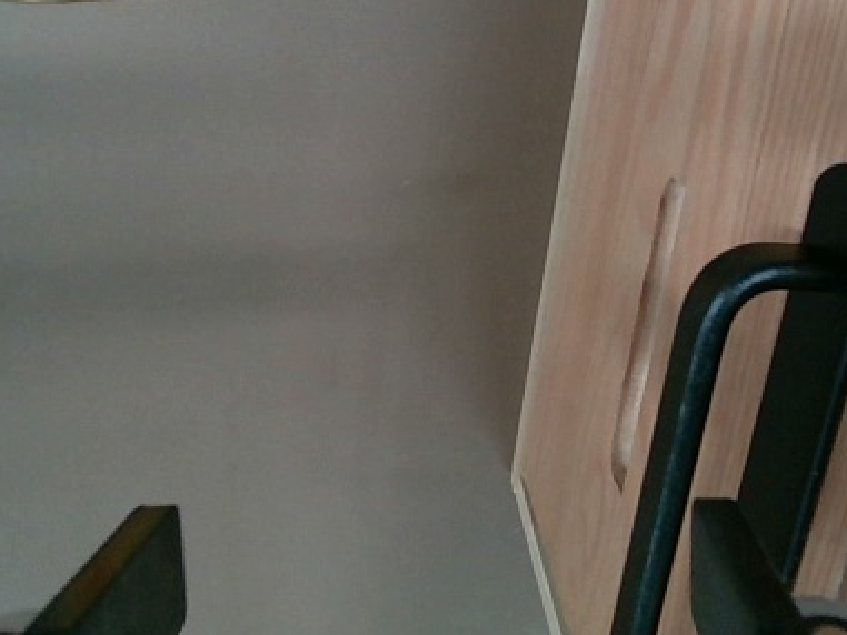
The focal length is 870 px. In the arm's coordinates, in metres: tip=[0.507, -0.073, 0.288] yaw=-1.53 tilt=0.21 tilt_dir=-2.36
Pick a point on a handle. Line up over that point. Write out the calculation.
Handle: pixel (828, 274)
Going straight down, the gripper lands at: (386, 126)
Gap right in the picture ≈ 0.090 m
Gap up in the picture ≈ 0.025 m, after correcting for the viewing angle (in raw pixels, the point is below the landing spot)
Picture right, in the arm's axes = (cos(yaw), sin(yaw)) = (cos(-1.53), sin(-1.53)) = (0.041, -0.999)
Picture up, in the arm's axes = (-sin(yaw), cos(yaw)) = (0.999, 0.041)
Move = gap right × picture right + gap up × picture up = 0.090 × (0.041, -0.999) + 0.025 × (0.999, 0.041) = (0.029, -0.089) m
New position = tip + move = (0.507, -0.073) + (0.029, -0.089) = (0.536, -0.162) m
Distance to move = √(0.029² + (-0.089)²) = 0.094 m
Lined up before moving (within 0.02 m)? 0.094 ≥ 0.02, so no
